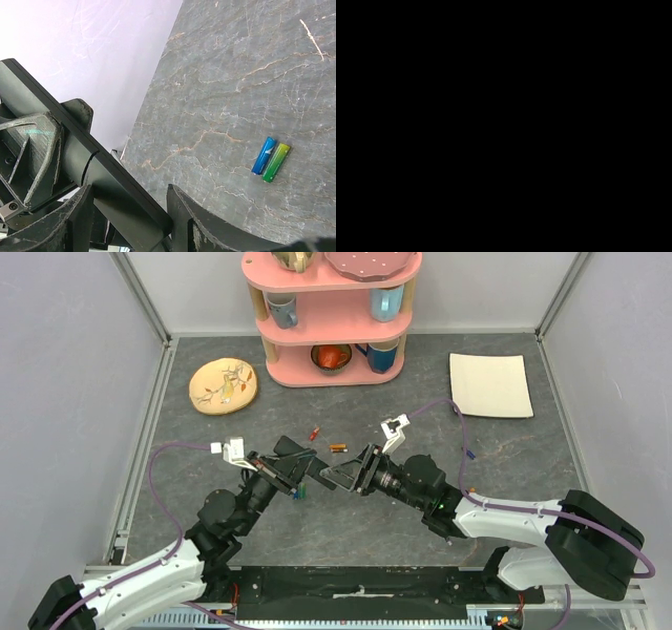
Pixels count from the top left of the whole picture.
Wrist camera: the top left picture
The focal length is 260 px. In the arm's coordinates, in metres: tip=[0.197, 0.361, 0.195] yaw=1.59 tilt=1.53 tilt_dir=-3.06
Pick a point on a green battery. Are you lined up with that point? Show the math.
Green battery: at (275, 162)
Spot straight below the gripper: (129, 190)
Error right in the picture ≈ -0.004 m
Error up in the picture ≈ 0.078 m
Picture right, in the arm's axes = (cos(yaw), sin(yaw)) = (cos(1.59), sin(1.59)) = (-0.019, 1.000)
Picture up, in the arm's axes = (-sin(yaw), cos(yaw)) = (-1.000, -0.019)
Move = error right · picture right + error up · picture up = -0.004 · (-0.019, 1.000) + 0.078 · (-1.000, -0.019) = (-0.078, -0.005) m
New position = tip + move = (0.197, 0.361) + (-0.078, -0.005) = (0.119, 0.356) m
Distance to move = √((-0.078)² + (-0.005)²) = 0.078 m
Lined up (within 0.02 m)? 0.078 ≥ 0.02, so no
